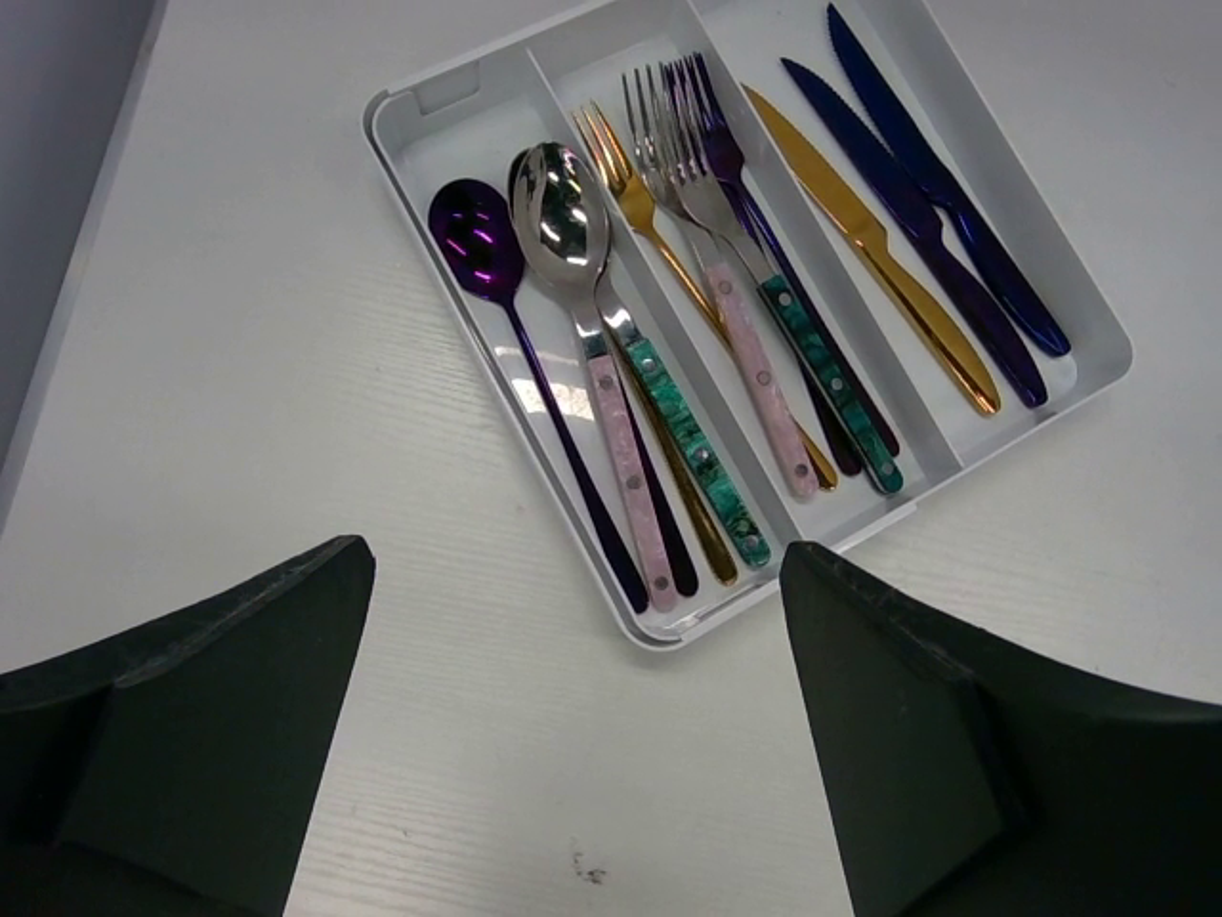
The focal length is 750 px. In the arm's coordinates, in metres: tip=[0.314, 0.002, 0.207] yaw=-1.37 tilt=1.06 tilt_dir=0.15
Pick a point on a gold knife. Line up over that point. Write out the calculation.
Gold knife: at (825, 186)
Where the gripper would land: (549, 581)
Offset right in the image ≈ 0.131 m
Offset up in the image ≈ 0.194 m
Image right, in the arm's axes = (cos(yaw), sin(yaw)) = (cos(-1.37), sin(-1.37)) = (0.199, -0.980)
Image up, in the arm's axes = (-sin(yaw), cos(yaw)) = (0.980, 0.199)
Move = offset right × image right + offset up × image up = 0.131 × (0.199, -0.980) + 0.194 × (0.980, 0.199) = (0.216, -0.090) m
Goal = tip + move = (0.314, 0.002) + (0.216, -0.090) = (0.530, -0.088) m
Distance to move = √(0.216² + (-0.090)²) = 0.234 m
Lined up to begin with (within 0.02 m)? 0.234 ≥ 0.02, so no
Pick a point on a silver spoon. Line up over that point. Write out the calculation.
Silver spoon: at (562, 220)
Where the gripper would land: (549, 581)
Offset right in the image ≈ 0.001 m
Offset up in the image ≈ 0.155 m
Image right, in the arm's axes = (cos(yaw), sin(yaw)) = (cos(-1.37), sin(-1.37)) = (0.199, -0.980)
Image up, in the arm's axes = (-sin(yaw), cos(yaw)) = (0.980, 0.199)
Move = offset right × image right + offset up × image up = 0.001 × (0.199, -0.980) + 0.155 × (0.980, 0.199) = (0.152, 0.030) m
Goal = tip + move = (0.314, 0.002) + (0.152, 0.030) = (0.466, 0.032) m
Distance to move = √(0.152² + 0.030²) = 0.155 m
Lined up to begin with (within 0.02 m)? 0.155 ≥ 0.02, so no
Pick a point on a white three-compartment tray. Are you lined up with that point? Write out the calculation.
White three-compartment tray: at (461, 119)
Where the gripper would land: (549, 581)
Offset right in the image ≈ -0.048 m
Offset up in the image ≈ 0.216 m
Image right, in the arm's axes = (cos(yaw), sin(yaw)) = (cos(-1.37), sin(-1.37)) = (0.199, -0.980)
Image up, in the arm's axes = (-sin(yaw), cos(yaw)) = (0.980, 0.199)
Move = offset right × image right + offset up × image up = -0.048 × (0.199, -0.980) + 0.216 × (0.980, 0.199) = (0.202, 0.090) m
Goal = tip + move = (0.314, 0.002) + (0.202, 0.090) = (0.516, 0.092) m
Distance to move = √(0.202² + 0.090²) = 0.221 m
Lined up (within 0.02 m)? 0.221 ≥ 0.02, so no
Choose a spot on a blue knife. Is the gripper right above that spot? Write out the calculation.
Blue knife: at (871, 157)
Where the gripper would land: (549, 581)
Offset right in the image ≈ 0.155 m
Offset up in the image ≈ 0.211 m
Image right, in the arm's axes = (cos(yaw), sin(yaw)) = (cos(-1.37), sin(-1.37)) = (0.199, -0.980)
Image up, in the arm's axes = (-sin(yaw), cos(yaw)) = (0.980, 0.199)
Move = offset right × image right + offset up × image up = 0.155 × (0.199, -0.980) + 0.211 × (0.980, 0.199) = (0.238, -0.110) m
Goal = tip + move = (0.314, 0.002) + (0.238, -0.110) = (0.552, -0.108) m
Distance to move = √(0.238² + (-0.110)²) = 0.262 m
Lined up (within 0.02 m)? 0.262 ≥ 0.02, so no
